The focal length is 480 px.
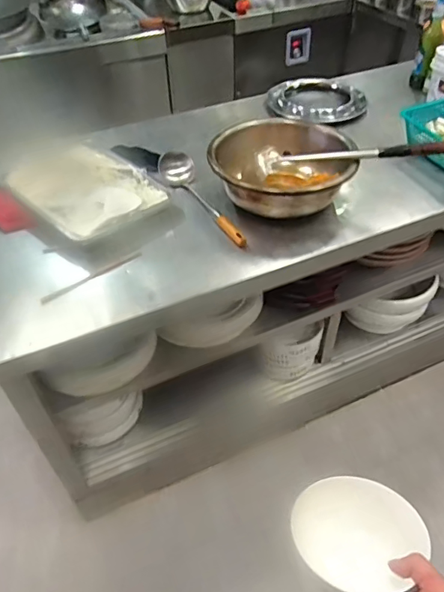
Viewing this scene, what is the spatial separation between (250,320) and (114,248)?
45.6 cm

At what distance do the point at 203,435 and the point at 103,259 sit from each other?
0.709m

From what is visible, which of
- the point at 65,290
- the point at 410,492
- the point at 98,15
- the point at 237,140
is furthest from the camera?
the point at 98,15

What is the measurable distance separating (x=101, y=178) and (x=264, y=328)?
1.978ft

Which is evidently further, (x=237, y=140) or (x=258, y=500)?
(x=258, y=500)

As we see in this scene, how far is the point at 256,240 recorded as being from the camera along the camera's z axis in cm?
113.7

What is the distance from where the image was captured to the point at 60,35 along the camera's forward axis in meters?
2.485

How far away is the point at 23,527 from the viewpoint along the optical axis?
206.8cm

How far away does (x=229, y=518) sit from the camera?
147.0 cm

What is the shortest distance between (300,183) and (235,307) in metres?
0.372

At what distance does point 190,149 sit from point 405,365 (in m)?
1.128

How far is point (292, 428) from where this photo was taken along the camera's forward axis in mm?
1611

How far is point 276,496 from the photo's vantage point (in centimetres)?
150.6

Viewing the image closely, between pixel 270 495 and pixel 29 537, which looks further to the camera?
pixel 29 537

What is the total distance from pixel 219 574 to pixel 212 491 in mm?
232

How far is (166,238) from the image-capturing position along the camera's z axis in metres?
1.098

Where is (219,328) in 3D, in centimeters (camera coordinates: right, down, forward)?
(-0.7, 9.1, 135.6)

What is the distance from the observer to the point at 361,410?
5.684 ft

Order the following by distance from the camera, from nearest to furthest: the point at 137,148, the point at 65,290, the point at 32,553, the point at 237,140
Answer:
1. the point at 65,290
2. the point at 237,140
3. the point at 137,148
4. the point at 32,553

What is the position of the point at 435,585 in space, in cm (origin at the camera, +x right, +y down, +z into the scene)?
(19.1, 26.0, 42.4)

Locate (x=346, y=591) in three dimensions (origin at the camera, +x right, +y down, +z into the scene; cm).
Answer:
(11.3, 26.9, 43.1)

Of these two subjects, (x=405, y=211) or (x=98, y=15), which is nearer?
(x=405, y=211)

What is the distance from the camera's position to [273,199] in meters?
1.128
